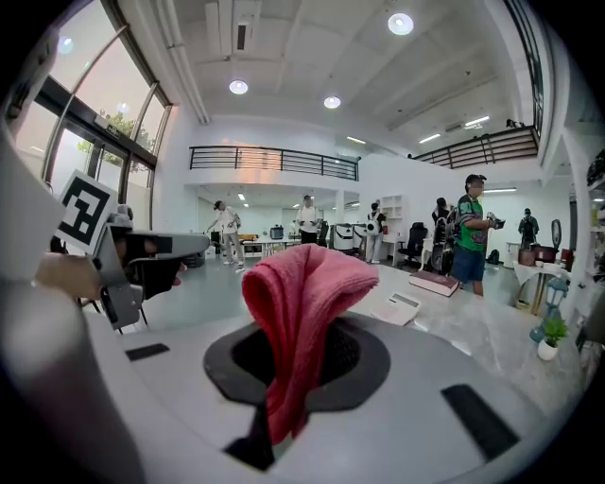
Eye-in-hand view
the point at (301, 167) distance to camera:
480cm
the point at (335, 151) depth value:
517cm
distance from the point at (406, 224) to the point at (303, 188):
351cm
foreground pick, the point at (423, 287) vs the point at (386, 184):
The point at (423, 287)
